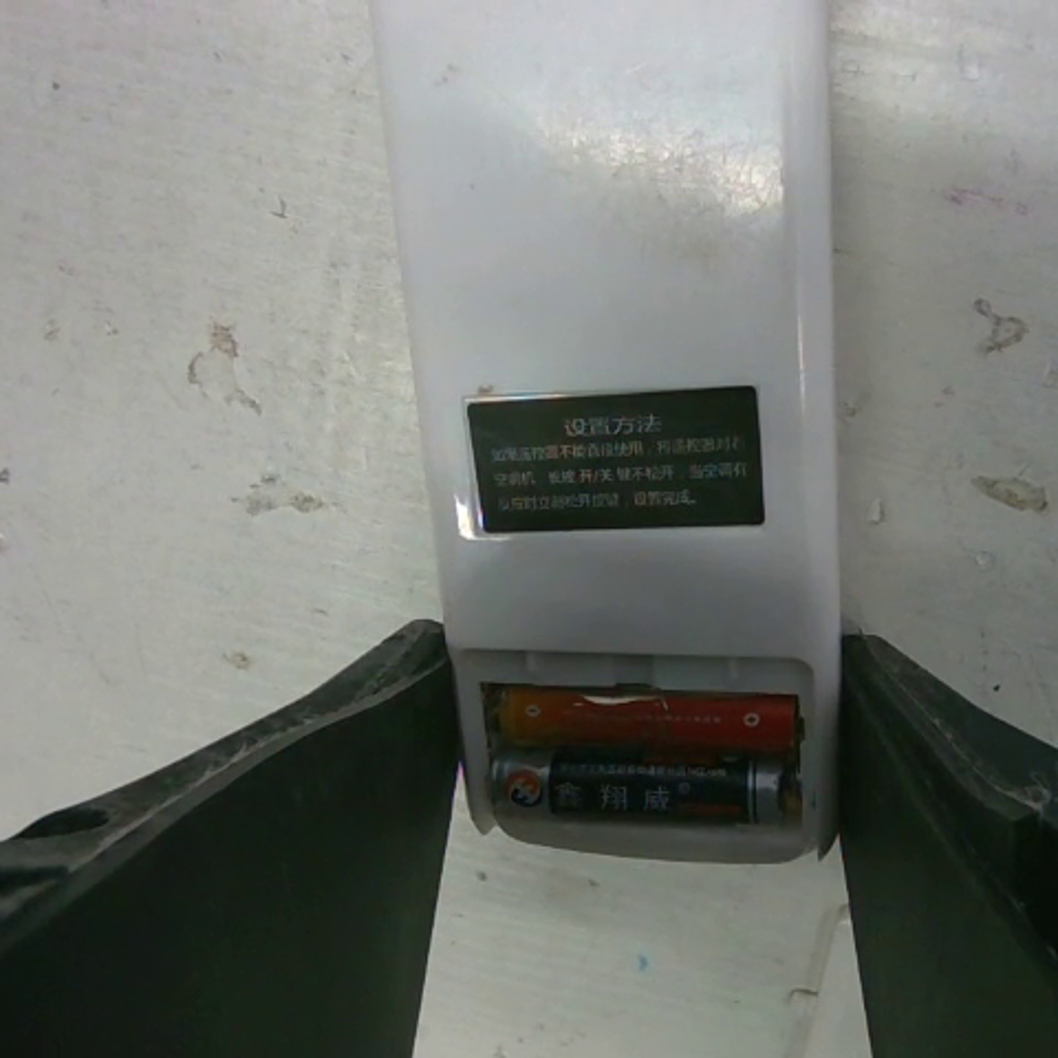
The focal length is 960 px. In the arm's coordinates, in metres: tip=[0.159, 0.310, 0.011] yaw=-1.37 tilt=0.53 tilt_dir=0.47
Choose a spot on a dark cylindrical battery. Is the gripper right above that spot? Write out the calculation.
Dark cylindrical battery: pixel (653, 785)
Where the gripper would land: (643, 644)
Offset right in the image ≈ 0.007 m
Offset up in the image ≈ -0.001 m
Image right, in the arm's axes = (cos(yaw), sin(yaw)) = (cos(-1.37), sin(-1.37)) = (0.199, -0.980)
Image up, in the arm's axes = (-sin(yaw), cos(yaw)) = (0.980, 0.199)
Move = offset right × image right + offset up × image up = 0.007 × (0.199, -0.980) + (-0.001) × (0.980, 0.199) = (0.000, -0.007) m
Goal = tip + move = (0.159, 0.310) + (0.000, -0.007) = (0.159, 0.303) m
Length of the move = √(0.000² + (-0.007)²) = 0.007 m
Lined up (within 0.02 m)? 0.007 < 0.02, so yes
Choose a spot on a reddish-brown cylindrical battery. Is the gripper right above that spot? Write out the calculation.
Reddish-brown cylindrical battery: pixel (644, 715)
Where the gripper would land: (643, 644)
Offset right in the image ≈ 0.005 m
Offset up in the image ≈ 0.006 m (measured parallel to the ground, though from here the point appears below the landing spot)
Image right, in the arm's axes = (cos(yaw), sin(yaw)) = (cos(-1.37), sin(-1.37)) = (0.199, -0.980)
Image up, in the arm's axes = (-sin(yaw), cos(yaw)) = (0.980, 0.199)
Move = offset right × image right + offset up × image up = 0.005 × (0.199, -0.980) + 0.006 × (0.980, 0.199) = (0.007, -0.004) m
Goal = tip + move = (0.159, 0.310) + (0.007, -0.004) = (0.166, 0.306) m
Length of the move = √(0.007² + (-0.004)²) = 0.008 m
Lined up (within 0.02 m)? 0.008 < 0.02, so yes
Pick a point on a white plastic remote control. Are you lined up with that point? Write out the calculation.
White plastic remote control: pixel (618, 241)
Where the gripper would land: (643, 644)
Offset right in the image ≈ 0.001 m
Offset up in the image ≈ 0.062 m
Image right, in the arm's axes = (cos(yaw), sin(yaw)) = (cos(-1.37), sin(-1.37)) = (0.199, -0.980)
Image up, in the arm's axes = (-sin(yaw), cos(yaw)) = (0.980, 0.199)
Move = offset right × image right + offset up × image up = 0.001 × (0.199, -0.980) + 0.062 × (0.980, 0.199) = (0.061, 0.011) m
Goal = tip + move = (0.159, 0.310) + (0.061, 0.011) = (0.220, 0.321) m
Length of the move = √(0.061² + 0.011²) = 0.062 m
Lined up (within 0.02 m)? 0.062 ≥ 0.02, so no
